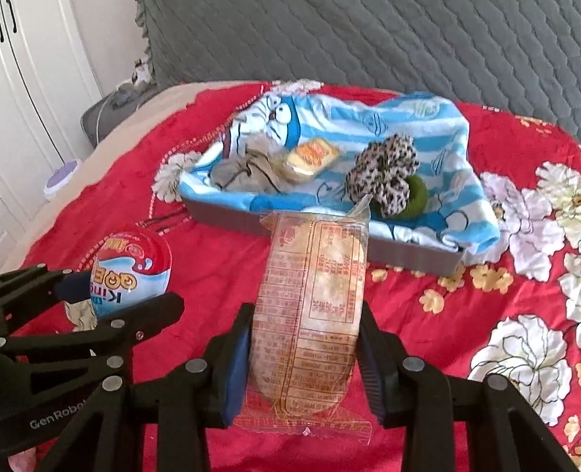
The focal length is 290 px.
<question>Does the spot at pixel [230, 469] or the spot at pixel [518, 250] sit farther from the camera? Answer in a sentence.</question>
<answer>Out of the spot at pixel [230, 469] and the spot at pixel [518, 250], the one further from the camera is the spot at pixel [518, 250].</answer>
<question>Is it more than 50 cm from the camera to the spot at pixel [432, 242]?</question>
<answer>no</answer>
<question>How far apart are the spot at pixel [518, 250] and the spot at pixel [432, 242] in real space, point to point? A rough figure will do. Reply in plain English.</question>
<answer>Straight-line distance, the spot at pixel [518, 250] to the spot at pixel [432, 242]: 11 cm.</answer>
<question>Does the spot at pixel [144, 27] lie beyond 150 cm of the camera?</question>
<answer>no</answer>
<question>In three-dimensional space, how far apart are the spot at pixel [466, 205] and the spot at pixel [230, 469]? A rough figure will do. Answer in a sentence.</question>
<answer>distance from the spot at pixel [466, 205] to the spot at pixel [230, 469] is roughly 29 cm</answer>
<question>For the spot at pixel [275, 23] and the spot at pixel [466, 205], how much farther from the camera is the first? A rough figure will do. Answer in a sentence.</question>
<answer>From the camera, the spot at pixel [275, 23] is more distant than the spot at pixel [466, 205] by 31 cm.</answer>
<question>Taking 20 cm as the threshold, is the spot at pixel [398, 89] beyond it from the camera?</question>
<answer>yes</answer>
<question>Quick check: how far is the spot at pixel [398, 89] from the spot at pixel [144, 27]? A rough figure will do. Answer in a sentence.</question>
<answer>The distance separating the spot at pixel [398, 89] and the spot at pixel [144, 27] is roughly 77 cm.</answer>
